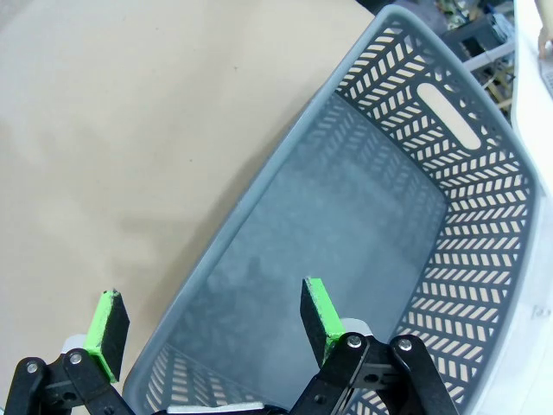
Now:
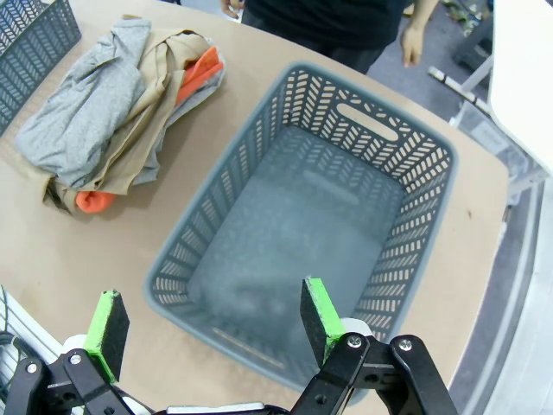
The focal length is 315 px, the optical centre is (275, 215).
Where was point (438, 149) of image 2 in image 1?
[519, 175]
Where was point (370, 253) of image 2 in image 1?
[405, 282]
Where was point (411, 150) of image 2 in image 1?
[485, 166]
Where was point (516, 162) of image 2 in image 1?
hidden
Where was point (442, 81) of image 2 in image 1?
hidden
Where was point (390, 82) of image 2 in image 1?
hidden
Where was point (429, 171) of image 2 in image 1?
[495, 195]
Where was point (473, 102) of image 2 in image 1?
hidden
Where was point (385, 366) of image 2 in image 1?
on the gripper
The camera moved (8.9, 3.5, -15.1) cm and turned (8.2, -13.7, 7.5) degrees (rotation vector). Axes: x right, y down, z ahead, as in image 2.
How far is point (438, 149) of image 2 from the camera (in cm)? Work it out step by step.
Same point in image 1: (519, 175)
Lens distortion: too large to triangulate
Estimated depth ~ 33.3 cm
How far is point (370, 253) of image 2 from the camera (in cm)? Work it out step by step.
Same point in image 1: (405, 282)
Lens distortion: too large to triangulate
Estimated depth ~ 40.3 cm
